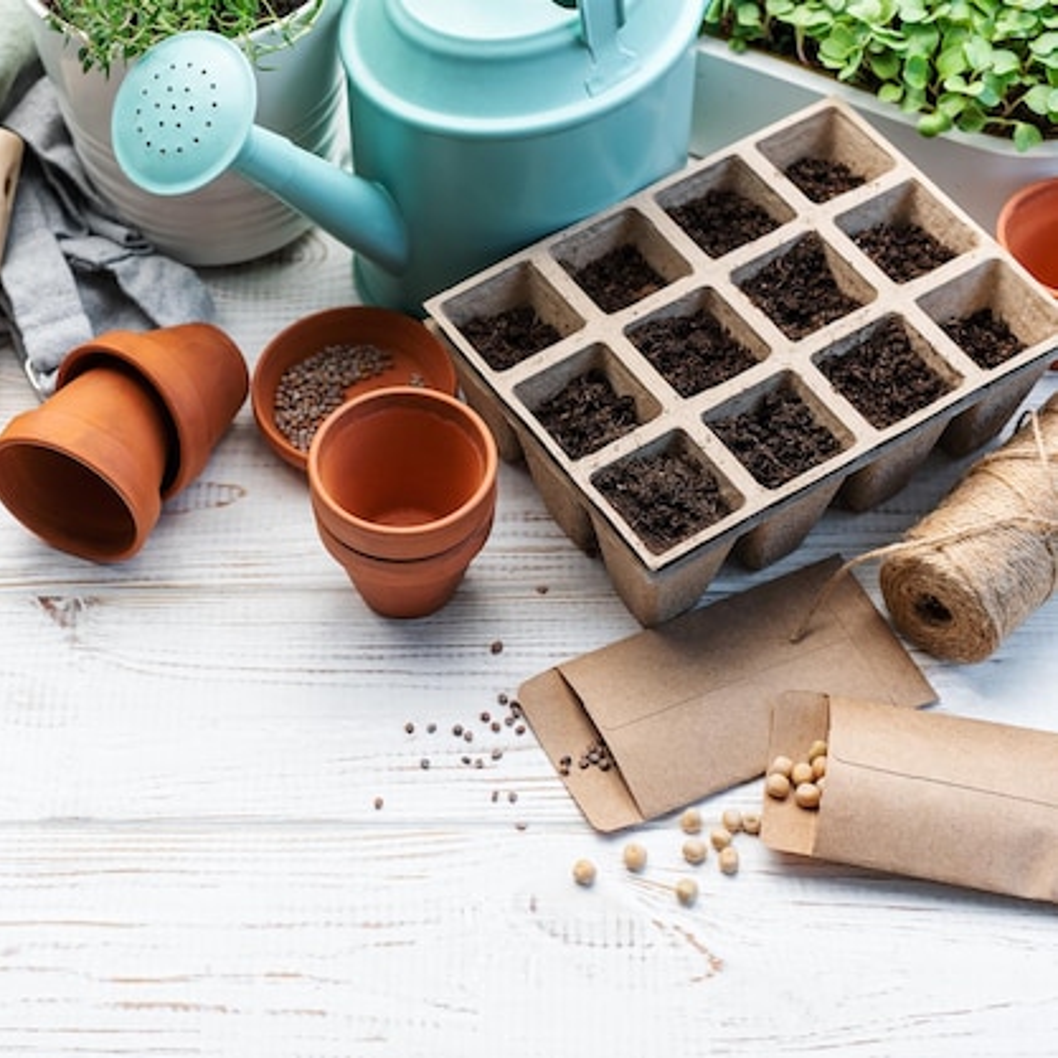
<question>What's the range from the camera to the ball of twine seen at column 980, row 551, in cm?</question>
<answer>Approximately 101.5 cm.</answer>
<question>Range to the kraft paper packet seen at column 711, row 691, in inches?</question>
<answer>Around 41.3 in.</answer>
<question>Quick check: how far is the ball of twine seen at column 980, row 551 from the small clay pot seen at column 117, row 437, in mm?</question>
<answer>It's about 345 mm.</answer>
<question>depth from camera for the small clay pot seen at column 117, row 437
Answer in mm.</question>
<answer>I'd estimate 1067 mm.</answer>
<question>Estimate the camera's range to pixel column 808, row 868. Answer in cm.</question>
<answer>Somewhere near 101.5 cm.</answer>
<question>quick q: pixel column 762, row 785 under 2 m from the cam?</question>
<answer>yes</answer>
